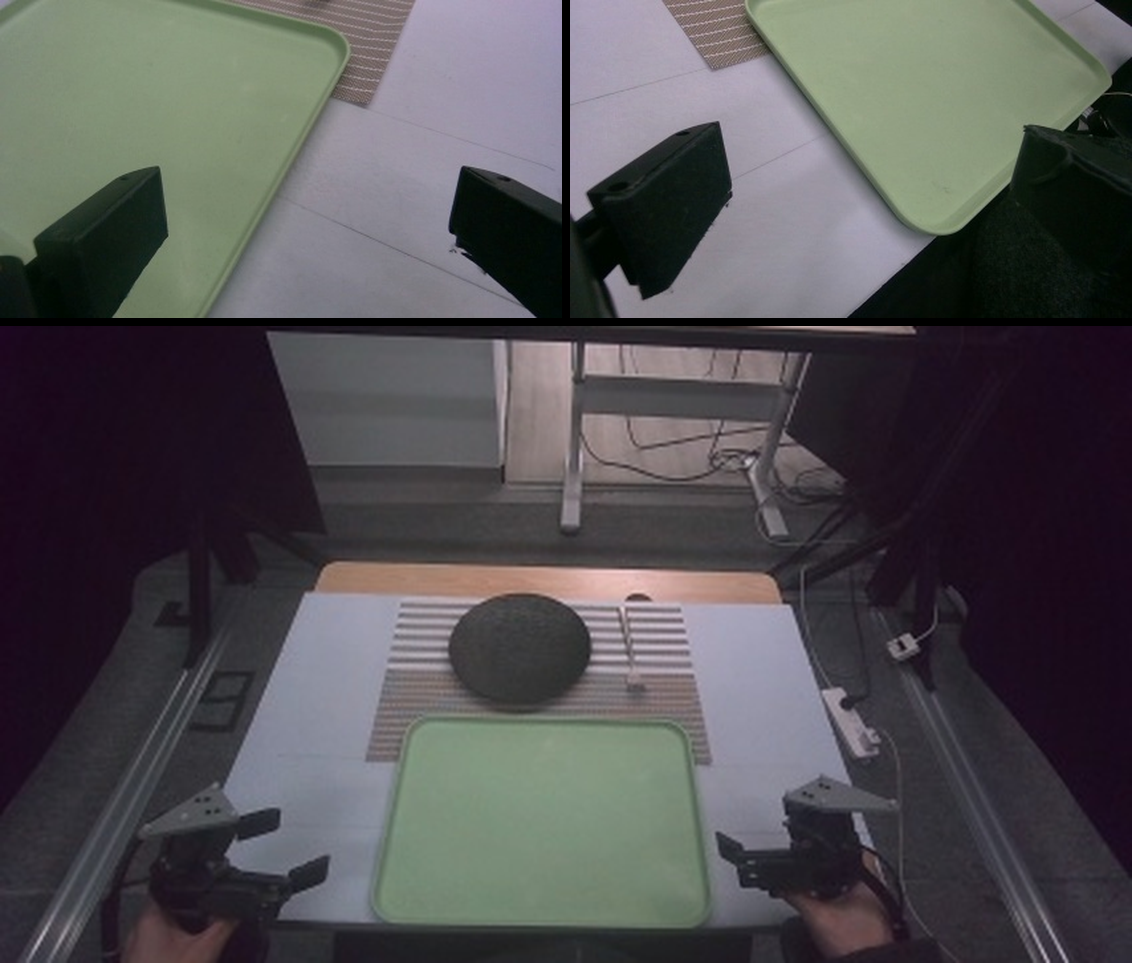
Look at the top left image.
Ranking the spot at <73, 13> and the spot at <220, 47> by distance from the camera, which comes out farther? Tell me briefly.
the spot at <73, 13>
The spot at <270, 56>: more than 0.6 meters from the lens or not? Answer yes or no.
no
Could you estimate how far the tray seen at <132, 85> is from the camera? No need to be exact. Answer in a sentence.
That's 0.25 meters.
